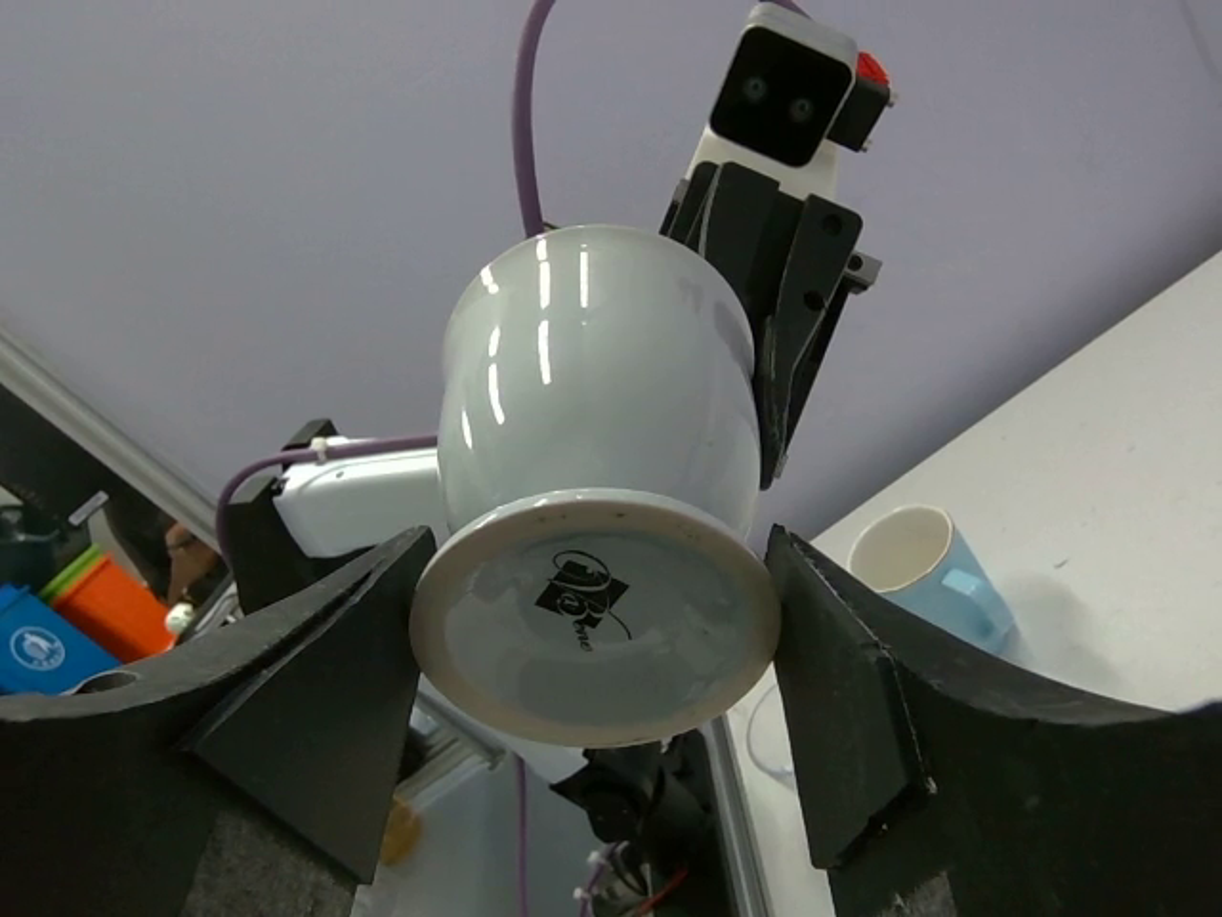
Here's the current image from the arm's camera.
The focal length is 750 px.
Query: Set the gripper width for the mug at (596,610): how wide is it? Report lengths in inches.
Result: The true width of the mug at (596,610) is 2.7 in.
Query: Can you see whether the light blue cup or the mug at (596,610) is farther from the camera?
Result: Comparing how far the light blue cup and the mug at (596,610) are from the camera, the farther is the light blue cup.
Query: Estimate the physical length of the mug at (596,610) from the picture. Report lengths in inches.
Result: The estimated length of the mug at (596,610) is 4.7 in.
